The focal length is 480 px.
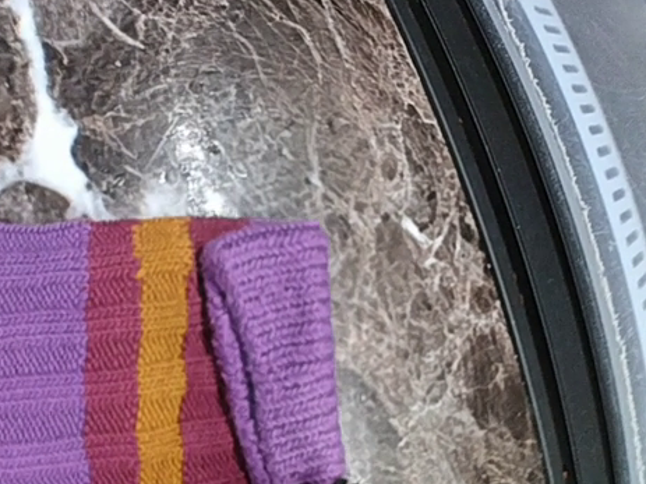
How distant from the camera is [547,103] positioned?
17.8 cm

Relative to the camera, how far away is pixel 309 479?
3.53 inches

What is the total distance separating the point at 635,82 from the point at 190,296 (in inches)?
11.91

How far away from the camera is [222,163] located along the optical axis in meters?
0.108

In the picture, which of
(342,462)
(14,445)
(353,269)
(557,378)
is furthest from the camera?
(557,378)

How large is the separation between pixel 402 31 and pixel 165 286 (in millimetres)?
115

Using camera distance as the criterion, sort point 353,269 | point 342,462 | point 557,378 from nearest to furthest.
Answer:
point 342,462, point 353,269, point 557,378

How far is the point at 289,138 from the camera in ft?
0.388

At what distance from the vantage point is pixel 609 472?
16.2 cm

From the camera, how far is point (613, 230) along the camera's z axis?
0.188 meters

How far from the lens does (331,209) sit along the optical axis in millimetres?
120

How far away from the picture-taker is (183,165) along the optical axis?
10.3cm

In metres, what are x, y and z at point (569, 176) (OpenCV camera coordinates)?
(0.100, -0.027, 0.175)

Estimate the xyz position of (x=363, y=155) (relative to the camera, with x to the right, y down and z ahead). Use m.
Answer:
(0.011, -0.023, 0.129)

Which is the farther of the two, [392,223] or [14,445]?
[392,223]

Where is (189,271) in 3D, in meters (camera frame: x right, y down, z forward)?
(-0.026, 0.006, 0.092)

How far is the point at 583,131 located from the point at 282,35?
147 mm

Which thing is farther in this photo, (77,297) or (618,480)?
(618,480)

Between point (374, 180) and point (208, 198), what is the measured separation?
0.154 ft

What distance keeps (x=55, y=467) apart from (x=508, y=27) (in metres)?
0.212

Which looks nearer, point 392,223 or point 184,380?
point 184,380

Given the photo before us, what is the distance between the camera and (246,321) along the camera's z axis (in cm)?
9.0

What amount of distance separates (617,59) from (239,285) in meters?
0.281
